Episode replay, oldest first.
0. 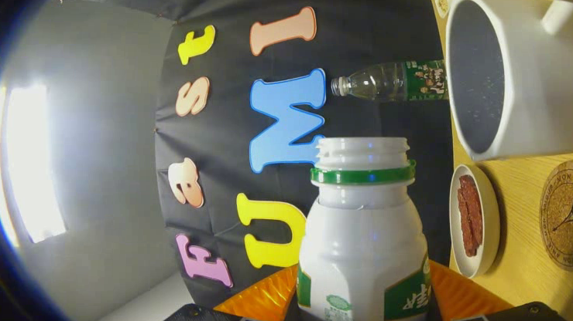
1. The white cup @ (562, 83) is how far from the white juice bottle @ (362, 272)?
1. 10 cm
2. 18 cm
1. 10 cm
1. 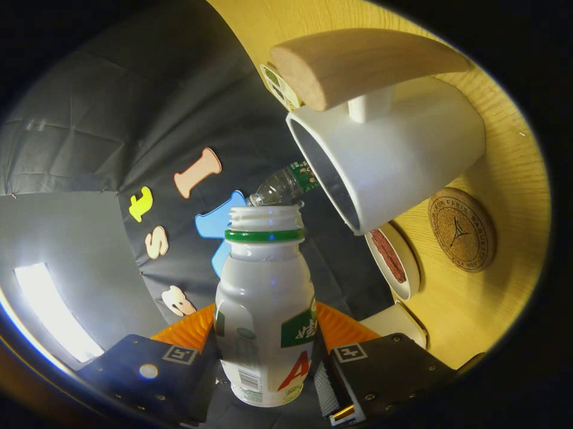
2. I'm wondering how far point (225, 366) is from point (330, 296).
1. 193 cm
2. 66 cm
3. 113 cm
2. 66 cm
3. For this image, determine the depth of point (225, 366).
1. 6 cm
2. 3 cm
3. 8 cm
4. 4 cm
3. 8 cm
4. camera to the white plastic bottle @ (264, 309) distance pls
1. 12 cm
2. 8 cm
2. 8 cm
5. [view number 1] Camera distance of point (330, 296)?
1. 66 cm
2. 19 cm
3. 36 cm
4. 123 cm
1. 66 cm
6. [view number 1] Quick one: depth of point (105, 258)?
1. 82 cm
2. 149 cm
1. 82 cm
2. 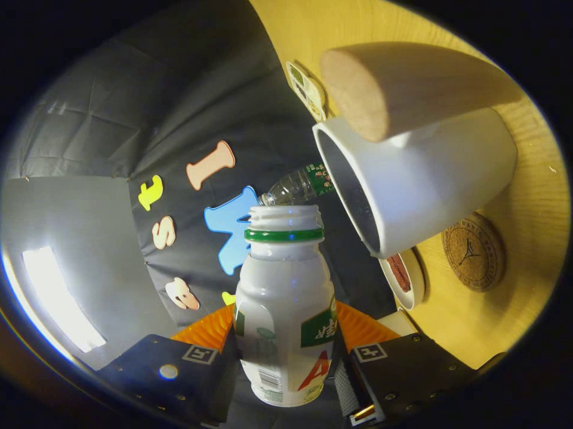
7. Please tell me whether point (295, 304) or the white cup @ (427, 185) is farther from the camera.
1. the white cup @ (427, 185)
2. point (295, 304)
2. point (295, 304)
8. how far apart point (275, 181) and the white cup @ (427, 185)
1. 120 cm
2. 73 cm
2. 73 cm
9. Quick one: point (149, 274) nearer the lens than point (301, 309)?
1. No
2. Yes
1. No
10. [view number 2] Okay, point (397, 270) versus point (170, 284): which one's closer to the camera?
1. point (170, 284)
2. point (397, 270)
2. point (397, 270)
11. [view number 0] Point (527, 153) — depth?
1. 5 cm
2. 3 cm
1. 5 cm
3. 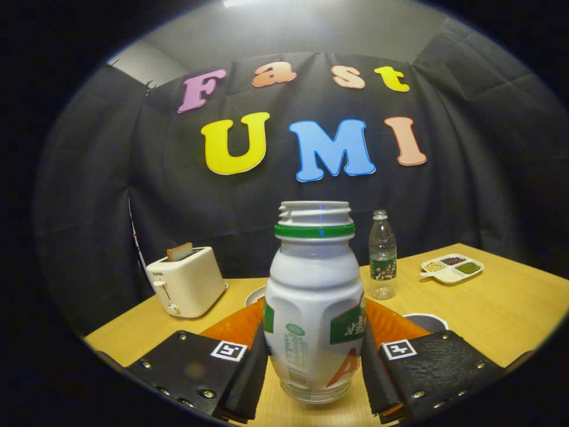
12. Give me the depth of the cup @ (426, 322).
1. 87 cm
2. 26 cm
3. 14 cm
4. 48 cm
3. 14 cm
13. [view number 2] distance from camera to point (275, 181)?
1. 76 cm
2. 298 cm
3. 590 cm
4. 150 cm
1. 76 cm
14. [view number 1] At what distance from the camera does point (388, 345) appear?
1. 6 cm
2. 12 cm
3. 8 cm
1. 6 cm
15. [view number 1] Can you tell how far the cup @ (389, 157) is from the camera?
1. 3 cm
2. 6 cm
2. 6 cm
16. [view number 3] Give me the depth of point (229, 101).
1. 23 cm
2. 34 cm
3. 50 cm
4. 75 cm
4. 75 cm
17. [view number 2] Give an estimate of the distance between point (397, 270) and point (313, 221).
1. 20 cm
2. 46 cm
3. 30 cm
3. 30 cm
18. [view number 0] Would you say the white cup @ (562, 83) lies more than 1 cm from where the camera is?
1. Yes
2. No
1. Yes
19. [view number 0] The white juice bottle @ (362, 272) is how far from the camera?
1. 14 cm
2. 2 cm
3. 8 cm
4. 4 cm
3. 8 cm
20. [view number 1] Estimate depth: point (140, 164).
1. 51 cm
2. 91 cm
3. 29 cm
2. 91 cm
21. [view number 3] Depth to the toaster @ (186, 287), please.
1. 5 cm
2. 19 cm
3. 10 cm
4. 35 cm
4. 35 cm
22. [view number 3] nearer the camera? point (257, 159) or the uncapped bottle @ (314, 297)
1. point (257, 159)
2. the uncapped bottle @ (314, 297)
2. the uncapped bottle @ (314, 297)
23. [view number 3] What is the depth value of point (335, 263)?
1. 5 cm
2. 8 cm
2. 8 cm
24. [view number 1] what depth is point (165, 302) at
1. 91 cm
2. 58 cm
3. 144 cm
1. 91 cm
